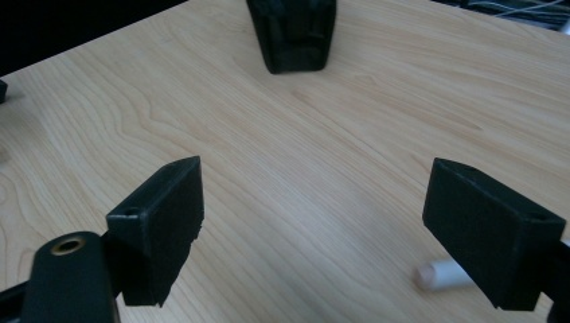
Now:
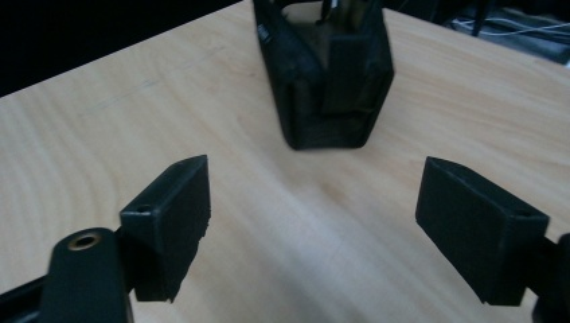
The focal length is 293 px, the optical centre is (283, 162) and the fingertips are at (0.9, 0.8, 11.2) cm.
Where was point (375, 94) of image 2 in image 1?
[325, 25]
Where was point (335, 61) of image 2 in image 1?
[291, 1]
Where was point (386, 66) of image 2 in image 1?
[329, 2]
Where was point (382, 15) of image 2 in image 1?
out of view
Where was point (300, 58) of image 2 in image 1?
[270, 1]
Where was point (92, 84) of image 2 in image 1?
[122, 43]
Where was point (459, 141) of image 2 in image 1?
[393, 64]
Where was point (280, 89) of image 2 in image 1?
[259, 22]
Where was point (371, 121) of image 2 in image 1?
[326, 48]
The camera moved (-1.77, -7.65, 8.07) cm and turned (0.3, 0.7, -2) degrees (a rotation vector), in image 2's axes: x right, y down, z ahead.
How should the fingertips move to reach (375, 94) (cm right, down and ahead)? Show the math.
In image 1: (325, 25)
Lens distortion: small
Without the rotation = (325, 25) rotated by (-0.3, -0.7, 2) degrees = (326, 29)
Disparity in y = 29 - 94 = -65 px
Pixels from centre = 29 - 162 = -133 px
Depth = (focal length × move down - pixels from centre × move ahead) / disparity = (293 × (-7.65) - (-133) × 8.07) / (-65) = (-2241.45 - (-1073.31)) / (-65) = -1168.14 / (-65) = 18.0 cm
Right of the camera = (x - centre x) × depth / focal length = (375 - 283) × 18.0 / 293 = 5.7 cm
Down from the camera = (y - centre y) × depth / focal length = (94 - 162) × 18.0 / 293 = -4.2 cm
From the fingertips = (right, down, depth) - fingertips = (5.7, -4.2, 18.0) - (0.9, 0.8, 11.2) = (4.8, -5.0, 6.8) cm
Between the fingers? no
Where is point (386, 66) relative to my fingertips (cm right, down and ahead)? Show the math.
In image 1: (329, 2)
Lens distortion: small
Without the rotation = (329, 2) rotated by (-0.3, -0.7, 2) degrees = (331, 6)
Disparity in y = 6 - 66 = -60 px
Pixels from centre = 6 - 162 = -156 px
Depth = (focal length × move down - pixels from centre × move ahead) / disparity = (293 × (-7.65) - (-156) × 8.07) / (-60) = (-2241.45 - (-1258.92)) / (-60) = -982.53 / (-60) = 16.4 cm
Right of the camera = (x - centre x) × depth / focal length = (386 - 283) × 16.4 / 293 = 5.8 cm
Down from the camera = (y - centre y) × depth / focal length = (66 - 162) × 16.4 / 293 = -5.4 cm
From the fingertips = (right, down, depth) - fingertips = (5.8, -5.4, 16.4) - (0.9, 0.8, 11.2) = (4.9, -6.2, 5.2) cm
Between the fingers? no
